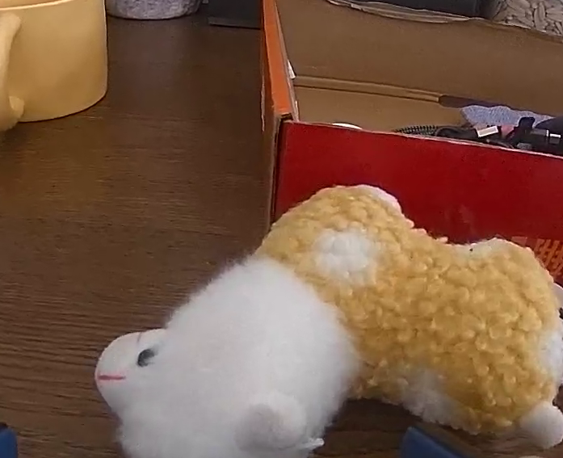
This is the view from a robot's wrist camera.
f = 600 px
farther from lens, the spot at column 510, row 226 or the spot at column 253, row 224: the spot at column 253, row 224
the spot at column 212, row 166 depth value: 32 centimetres
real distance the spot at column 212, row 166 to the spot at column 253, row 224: 6 centimetres
